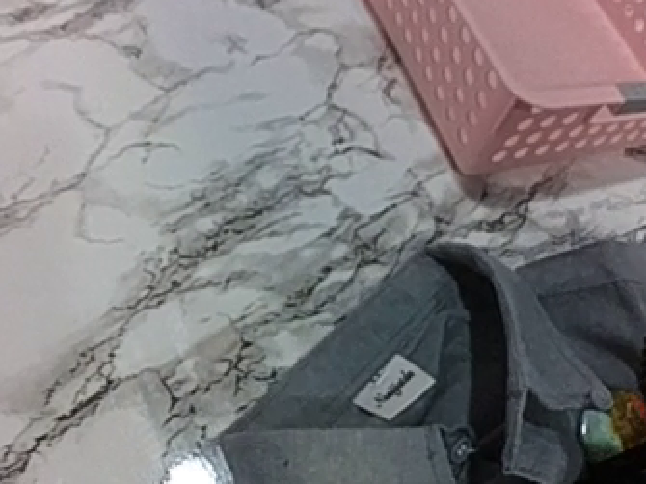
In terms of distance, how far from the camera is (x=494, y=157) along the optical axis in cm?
33.8

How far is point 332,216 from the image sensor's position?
1.087 feet

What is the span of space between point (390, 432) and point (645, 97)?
0.21 m

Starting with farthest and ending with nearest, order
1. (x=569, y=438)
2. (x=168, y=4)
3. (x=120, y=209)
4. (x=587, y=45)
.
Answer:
(x=587, y=45) > (x=168, y=4) > (x=120, y=209) > (x=569, y=438)

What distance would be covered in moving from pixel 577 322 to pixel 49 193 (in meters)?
0.27

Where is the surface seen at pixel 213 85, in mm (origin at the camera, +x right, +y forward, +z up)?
(-61, 358, 88)

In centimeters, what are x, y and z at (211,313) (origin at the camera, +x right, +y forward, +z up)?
(-5.1, 29.7, -3.2)

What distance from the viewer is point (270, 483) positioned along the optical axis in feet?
0.78

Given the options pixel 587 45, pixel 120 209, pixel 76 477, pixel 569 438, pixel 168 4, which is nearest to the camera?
pixel 76 477

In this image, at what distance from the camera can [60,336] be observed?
10.99 inches

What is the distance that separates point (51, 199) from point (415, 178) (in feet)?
0.62

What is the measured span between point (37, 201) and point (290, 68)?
0.16 m

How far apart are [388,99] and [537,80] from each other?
4.21 inches

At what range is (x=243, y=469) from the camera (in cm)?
24.3

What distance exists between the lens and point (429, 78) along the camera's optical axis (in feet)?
1.17

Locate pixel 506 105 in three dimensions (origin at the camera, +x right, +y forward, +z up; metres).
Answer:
(0.084, 0.293, 0.064)

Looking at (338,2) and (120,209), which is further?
(338,2)

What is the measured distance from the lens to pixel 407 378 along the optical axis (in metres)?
0.28

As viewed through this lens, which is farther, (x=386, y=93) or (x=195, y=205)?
(x=386, y=93)

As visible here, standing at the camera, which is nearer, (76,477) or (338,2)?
(76,477)

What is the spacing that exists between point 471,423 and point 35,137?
26.1cm

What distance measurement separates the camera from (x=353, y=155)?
0.35 meters

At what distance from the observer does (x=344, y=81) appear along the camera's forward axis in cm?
37.5
